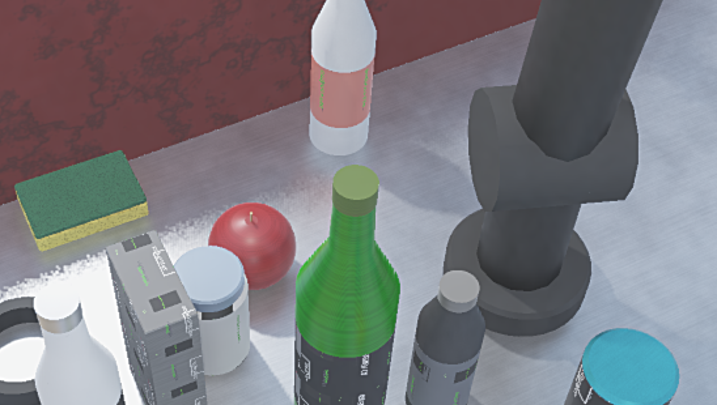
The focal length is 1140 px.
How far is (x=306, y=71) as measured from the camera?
1462 millimetres

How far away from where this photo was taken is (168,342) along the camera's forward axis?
82.2 cm

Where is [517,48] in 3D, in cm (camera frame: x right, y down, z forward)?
(17.5, -16.9, 127.3)

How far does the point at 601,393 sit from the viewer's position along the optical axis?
86.9 centimetres

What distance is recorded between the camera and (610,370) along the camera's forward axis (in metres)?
0.879

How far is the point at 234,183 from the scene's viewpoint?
112.6cm

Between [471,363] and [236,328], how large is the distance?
195 mm

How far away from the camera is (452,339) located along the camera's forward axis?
869 millimetres

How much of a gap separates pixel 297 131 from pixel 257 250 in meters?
0.219

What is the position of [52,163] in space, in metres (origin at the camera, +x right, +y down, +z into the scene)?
(-0.365, -0.046, 1.352)

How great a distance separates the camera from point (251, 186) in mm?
1125

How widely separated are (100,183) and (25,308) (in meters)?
0.152

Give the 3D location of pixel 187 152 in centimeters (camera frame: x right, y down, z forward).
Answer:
(-17.3, -5.1, 115.0)

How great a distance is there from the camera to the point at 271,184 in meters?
1.128

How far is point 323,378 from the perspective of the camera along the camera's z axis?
2.803 ft
